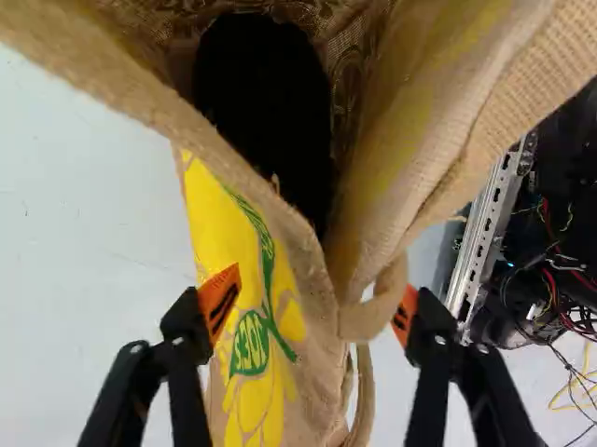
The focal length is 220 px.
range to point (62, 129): 267 mm
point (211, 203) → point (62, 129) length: 225 mm
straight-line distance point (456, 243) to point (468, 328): 169 mm
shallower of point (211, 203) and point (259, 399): point (259, 399)
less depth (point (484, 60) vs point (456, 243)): point (484, 60)
